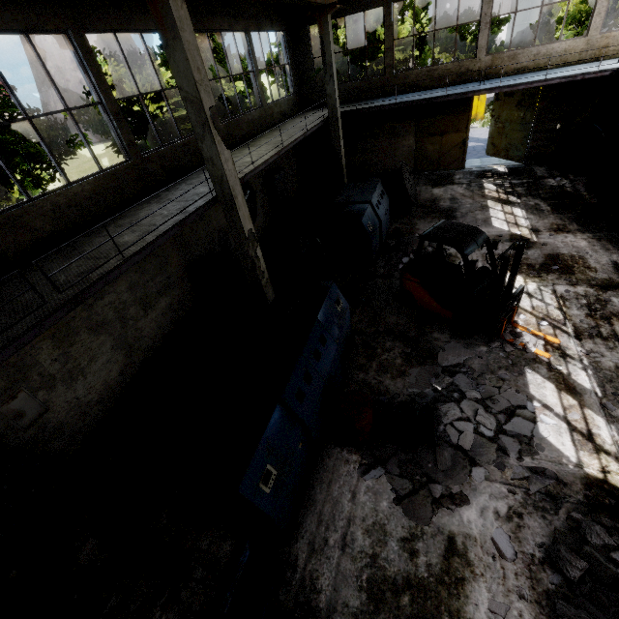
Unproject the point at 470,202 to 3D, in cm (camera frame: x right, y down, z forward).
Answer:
(731, -485, 1405)

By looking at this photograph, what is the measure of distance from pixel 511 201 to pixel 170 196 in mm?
13580

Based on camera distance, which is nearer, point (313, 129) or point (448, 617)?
point (448, 617)

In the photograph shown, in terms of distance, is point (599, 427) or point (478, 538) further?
point (599, 427)

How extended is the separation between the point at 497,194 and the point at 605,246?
214 inches

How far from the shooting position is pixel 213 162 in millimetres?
7055

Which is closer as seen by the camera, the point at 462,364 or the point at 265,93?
the point at 462,364

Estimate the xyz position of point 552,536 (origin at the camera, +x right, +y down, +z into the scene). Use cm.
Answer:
(369, 344, 470)

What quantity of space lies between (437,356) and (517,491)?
3.14 m

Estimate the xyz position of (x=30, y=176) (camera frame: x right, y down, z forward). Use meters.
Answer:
(-16.33, -7.78, 18.11)

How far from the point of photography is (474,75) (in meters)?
14.7

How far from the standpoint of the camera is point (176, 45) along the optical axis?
19.0 feet

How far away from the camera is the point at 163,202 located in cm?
792

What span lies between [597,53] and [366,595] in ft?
67.4

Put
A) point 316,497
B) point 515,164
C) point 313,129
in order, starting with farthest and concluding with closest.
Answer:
point 515,164 → point 313,129 → point 316,497

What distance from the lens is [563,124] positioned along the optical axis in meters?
14.7

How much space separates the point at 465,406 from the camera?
248 inches

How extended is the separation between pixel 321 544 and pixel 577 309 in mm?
8379

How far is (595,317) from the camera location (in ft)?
25.5

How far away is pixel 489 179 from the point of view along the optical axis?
15.7 m

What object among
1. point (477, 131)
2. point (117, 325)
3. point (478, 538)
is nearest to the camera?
point (478, 538)

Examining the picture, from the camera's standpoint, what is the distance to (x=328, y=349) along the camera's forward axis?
6781 mm

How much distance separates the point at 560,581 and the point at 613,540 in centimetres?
99
